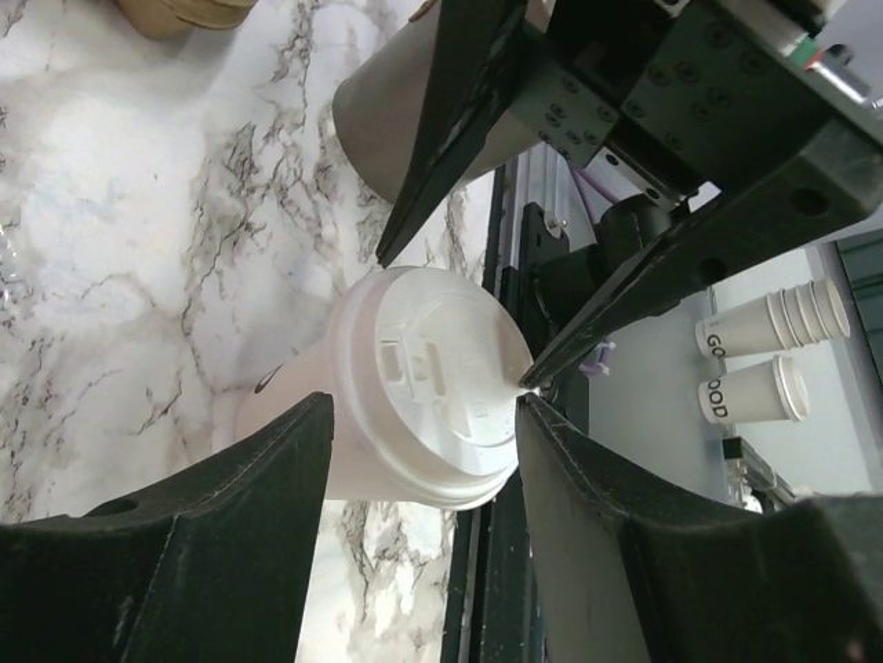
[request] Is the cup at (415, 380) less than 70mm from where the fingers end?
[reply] yep
